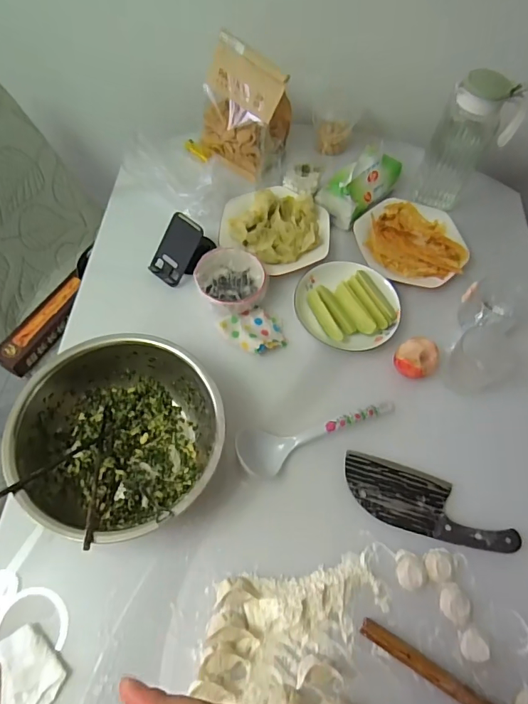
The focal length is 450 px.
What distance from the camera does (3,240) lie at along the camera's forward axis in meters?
1.034

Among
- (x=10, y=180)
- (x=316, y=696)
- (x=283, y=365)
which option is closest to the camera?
(x=316, y=696)

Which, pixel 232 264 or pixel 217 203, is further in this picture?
pixel 217 203

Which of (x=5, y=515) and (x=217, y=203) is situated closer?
(x=5, y=515)

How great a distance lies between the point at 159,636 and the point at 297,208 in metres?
0.736

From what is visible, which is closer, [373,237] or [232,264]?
[232,264]

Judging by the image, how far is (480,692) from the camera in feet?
1.814

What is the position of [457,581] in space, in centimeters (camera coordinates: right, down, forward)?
(25.9, 30.8, 60.8)

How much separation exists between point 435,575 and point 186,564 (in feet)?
1.093

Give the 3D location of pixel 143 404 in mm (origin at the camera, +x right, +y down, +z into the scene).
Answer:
(-182, 79, 685)

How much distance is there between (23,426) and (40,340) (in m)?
0.452

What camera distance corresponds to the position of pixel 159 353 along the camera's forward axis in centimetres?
66.2

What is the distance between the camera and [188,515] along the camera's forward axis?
624 millimetres

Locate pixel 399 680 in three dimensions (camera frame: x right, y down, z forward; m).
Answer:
(0.164, 0.398, 0.548)

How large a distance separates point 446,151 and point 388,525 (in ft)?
2.324

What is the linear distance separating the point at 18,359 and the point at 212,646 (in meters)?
0.724

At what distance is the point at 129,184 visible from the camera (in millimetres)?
909

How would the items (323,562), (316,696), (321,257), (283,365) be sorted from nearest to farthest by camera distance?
(316,696)
(323,562)
(283,365)
(321,257)

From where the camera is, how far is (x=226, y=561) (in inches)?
23.83

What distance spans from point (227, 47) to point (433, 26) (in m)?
0.866

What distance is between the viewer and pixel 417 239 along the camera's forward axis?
0.855 meters

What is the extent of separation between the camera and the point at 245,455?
2.151ft

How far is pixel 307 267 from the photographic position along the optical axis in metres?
0.825
